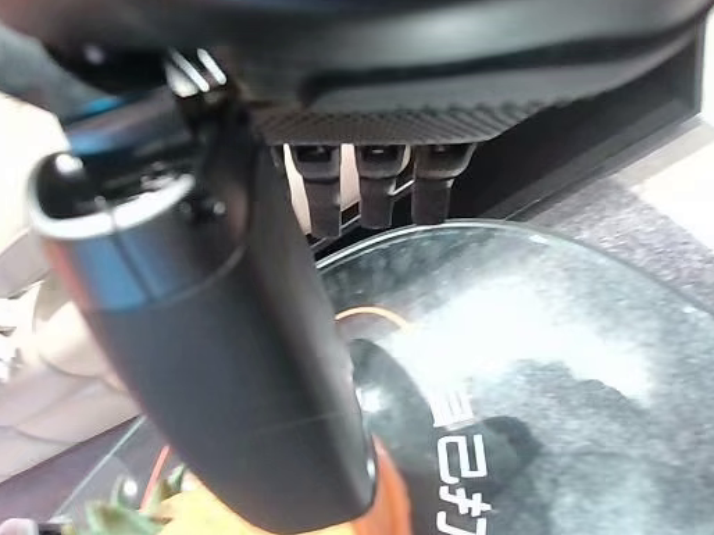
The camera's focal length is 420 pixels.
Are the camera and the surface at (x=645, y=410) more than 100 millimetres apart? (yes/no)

yes

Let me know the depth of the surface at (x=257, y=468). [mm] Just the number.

74

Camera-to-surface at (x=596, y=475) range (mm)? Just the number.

211

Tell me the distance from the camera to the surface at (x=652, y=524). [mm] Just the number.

189

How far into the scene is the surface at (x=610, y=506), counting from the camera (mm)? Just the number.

203

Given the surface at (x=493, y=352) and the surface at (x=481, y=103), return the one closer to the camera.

surface at (x=481, y=103)

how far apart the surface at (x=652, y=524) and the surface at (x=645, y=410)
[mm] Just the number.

52

